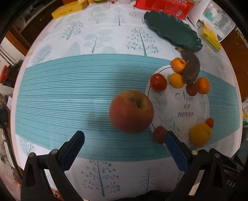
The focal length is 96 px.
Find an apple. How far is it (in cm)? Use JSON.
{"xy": [131, 111], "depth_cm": 12.1}
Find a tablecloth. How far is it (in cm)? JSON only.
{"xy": [62, 96], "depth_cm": 17.5}
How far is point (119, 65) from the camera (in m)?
0.194
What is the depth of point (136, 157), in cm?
16.2
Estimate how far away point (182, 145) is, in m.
0.073
